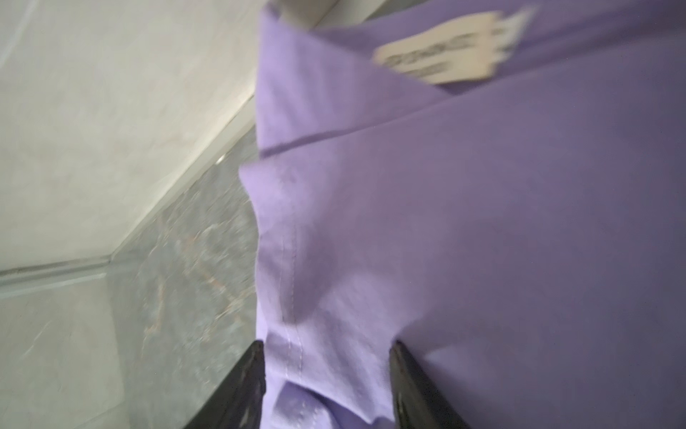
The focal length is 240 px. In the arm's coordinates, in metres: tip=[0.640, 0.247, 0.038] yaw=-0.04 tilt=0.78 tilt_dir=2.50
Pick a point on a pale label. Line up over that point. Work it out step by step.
Pale label: pixel (445, 55)
Where the gripper would land: (339, 341)
Gap right in the picture ≈ 0.036 m
Gap up in the picture ≈ 0.103 m
Picture right, in the arm's axes = (cos(yaw), sin(yaw)) = (cos(-0.04), sin(-0.04)) = (0.999, -0.040)
Picture up, in the arm's axes = (-sin(yaw), cos(yaw)) = (0.040, 0.999)
Move = gap right × picture right + gap up × picture up = 0.036 × (0.999, -0.040) + 0.103 × (0.040, 0.999) = (0.040, 0.101) m
New position = tip + move = (0.640, 0.247) + (0.040, 0.101) = (0.680, 0.348) m
Distance to move = √(0.040² + 0.101²) = 0.109 m
Lined up to begin with (within 0.02 m)? 0.109 ≥ 0.02, so no
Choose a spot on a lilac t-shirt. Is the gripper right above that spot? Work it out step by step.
Lilac t-shirt: pixel (482, 222)
Where the gripper would land: (339, 341)
Gap right in the picture ≈ 0.049 m
Gap up in the picture ≈ 0.050 m
Picture right, in the arm's axes = (cos(yaw), sin(yaw)) = (cos(-0.04), sin(-0.04)) = (0.999, -0.040)
Picture up, in the arm's axes = (-sin(yaw), cos(yaw)) = (0.040, 0.999)
Move = gap right × picture right + gap up × picture up = 0.049 × (0.999, -0.040) + 0.050 × (0.040, 0.999) = (0.051, 0.048) m
New position = tip + move = (0.640, 0.247) + (0.051, 0.048) = (0.691, 0.295) m
Distance to move = √(0.051² + 0.048²) = 0.070 m
Lined up (within 0.02 m)? 0.070 ≥ 0.02, so no
